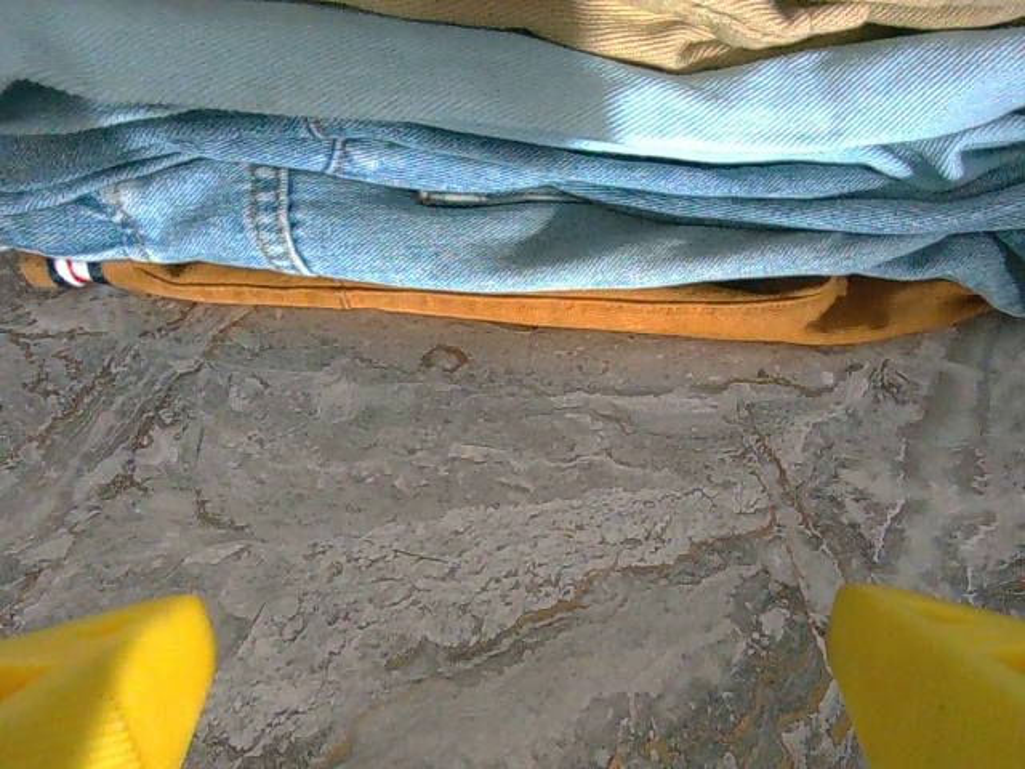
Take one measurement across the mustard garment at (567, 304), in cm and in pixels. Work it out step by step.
True size ≈ 28.4 cm
Endpoints: (161, 296), (980, 314)
Size in the image = √((980 − 161)² + (314 − 296)²) = 819 px
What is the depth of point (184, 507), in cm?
16.8
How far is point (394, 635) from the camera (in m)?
0.149
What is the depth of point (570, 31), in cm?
15.5
